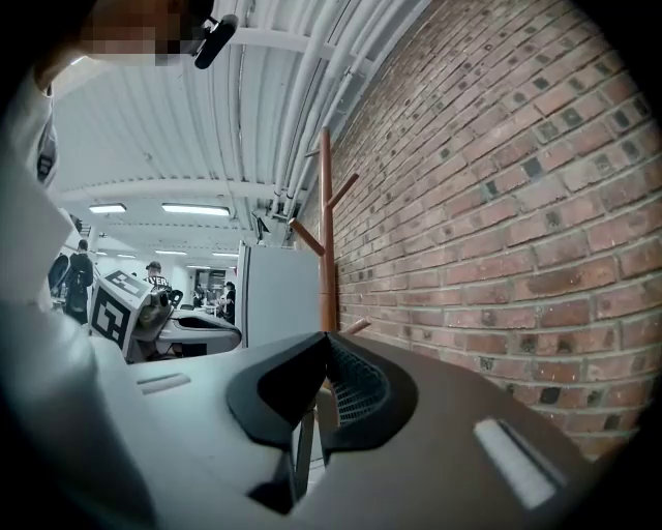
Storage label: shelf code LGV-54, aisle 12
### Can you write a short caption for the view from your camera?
A gripper points toward a wooden stand beside a brick wall in a busy indoor space.

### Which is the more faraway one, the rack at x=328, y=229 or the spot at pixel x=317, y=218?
The spot at pixel x=317, y=218.

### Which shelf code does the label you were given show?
LGV-54

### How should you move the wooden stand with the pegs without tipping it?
grip the main pole and keep it upright

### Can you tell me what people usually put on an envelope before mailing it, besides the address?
a postage stamp

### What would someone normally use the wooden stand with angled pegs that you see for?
hanging coats or hats

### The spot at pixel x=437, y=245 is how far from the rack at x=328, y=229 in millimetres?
322 millimetres.

